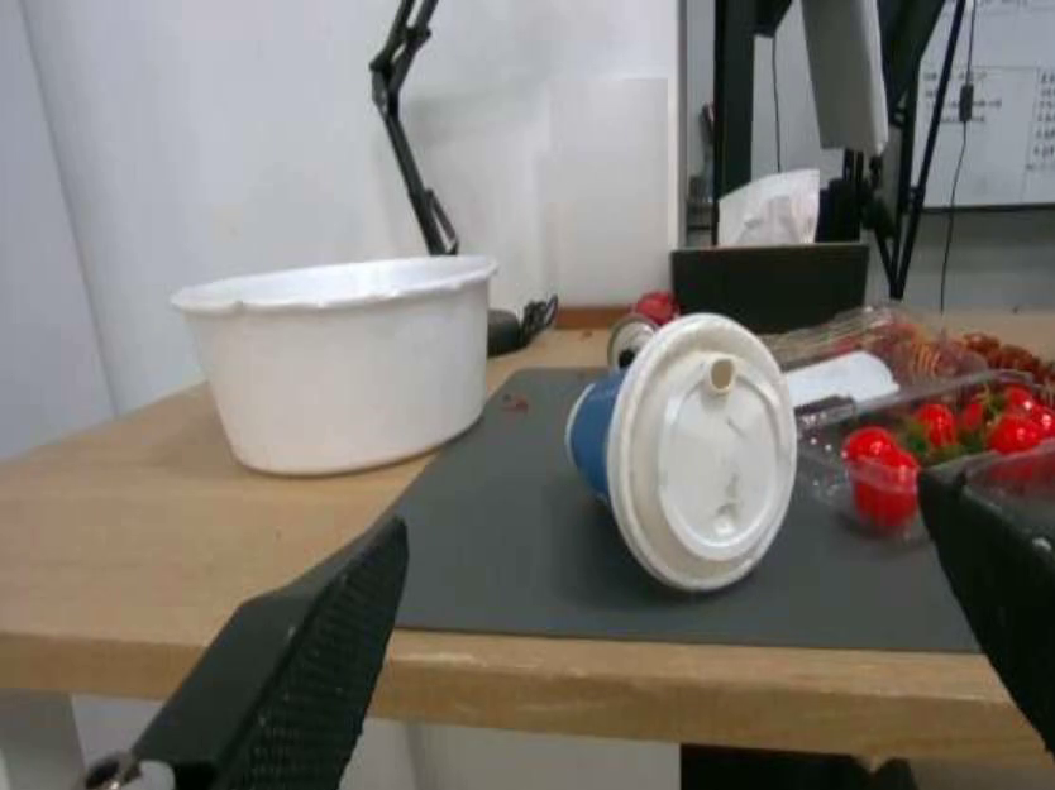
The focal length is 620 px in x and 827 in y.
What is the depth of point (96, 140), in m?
0.887
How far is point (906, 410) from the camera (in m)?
0.386
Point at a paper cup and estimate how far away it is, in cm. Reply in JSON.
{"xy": [682, 448], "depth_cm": 24.8}
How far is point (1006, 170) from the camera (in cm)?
235.7
